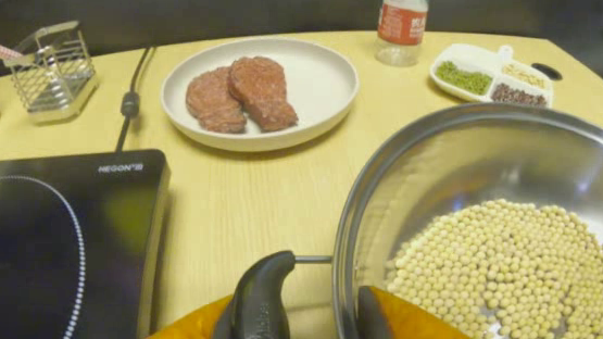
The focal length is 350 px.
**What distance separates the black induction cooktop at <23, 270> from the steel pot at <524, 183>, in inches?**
A string stretched from the black induction cooktop at <23, 270> to the steel pot at <524, 183> would measure 14.0in.

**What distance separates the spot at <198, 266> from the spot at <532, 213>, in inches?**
A string stretched from the spot at <198, 266> to the spot at <532, 213> would measure 10.0in.

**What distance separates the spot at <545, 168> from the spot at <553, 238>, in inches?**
A string stretched from the spot at <545, 168> to the spot at <553, 238> would measure 2.5in.

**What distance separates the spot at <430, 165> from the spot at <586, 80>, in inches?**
A string stretched from the spot at <430, 165> to the spot at <586, 80> would measure 17.7in.

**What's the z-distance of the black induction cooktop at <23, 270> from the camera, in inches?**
Looking through the camera, the black induction cooktop at <23, 270> is about 5.9in away.

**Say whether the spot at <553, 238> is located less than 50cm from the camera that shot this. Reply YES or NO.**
YES

